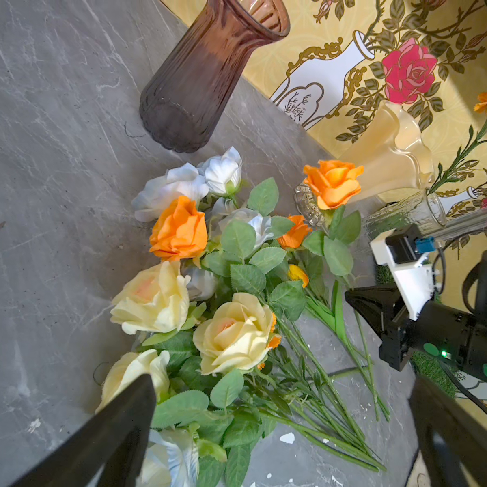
nearest to tool tip (the smoky purple-brown vase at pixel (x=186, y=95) vs the soft cream bloom at pixel (x=151, y=303)):
The soft cream bloom.
the orange fabric rose at pixel (x=340, y=176) lateral offset from the fingertips:
7.0 cm right.
remaining gripper advance to the orange fabric rose at pixel (x=340, y=176):
24.3 cm.
gripper-frame vertical shift to the orange fabric rose at pixel (x=340, y=176):
0.5 cm up.
